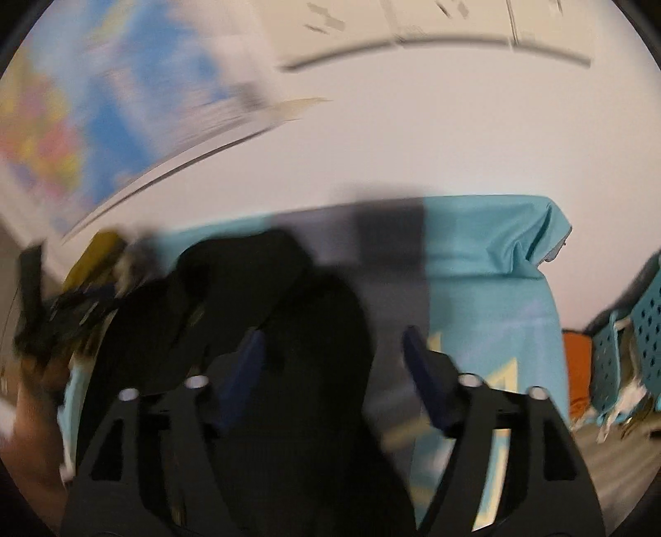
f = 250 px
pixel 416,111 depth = 17.1 centimetres
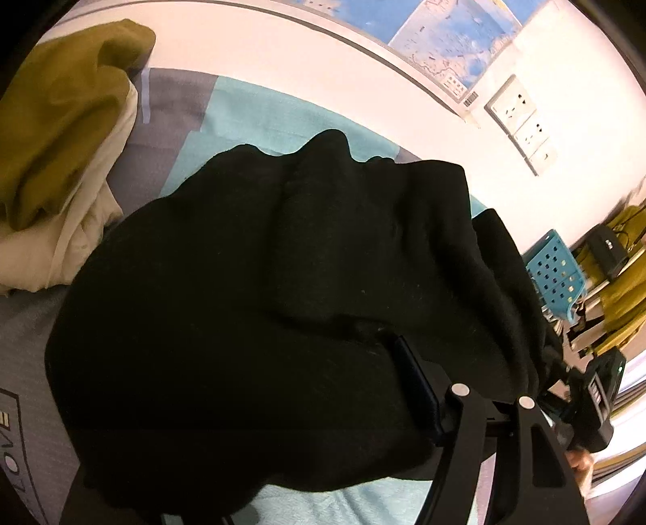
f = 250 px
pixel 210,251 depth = 10.5 centimetres
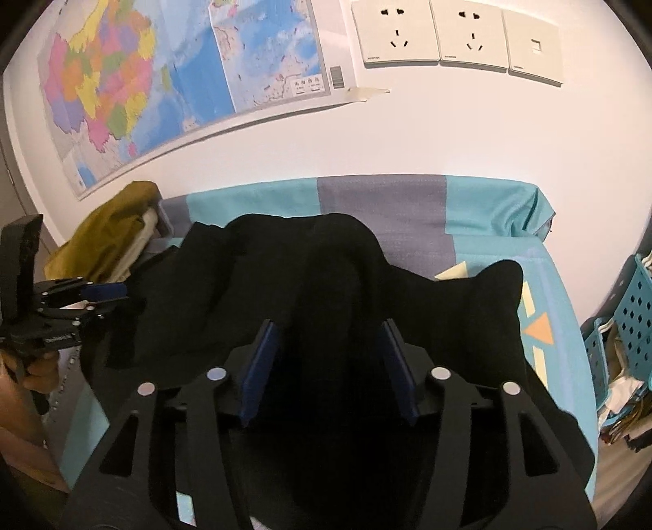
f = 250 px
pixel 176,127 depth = 30.1 centimetres
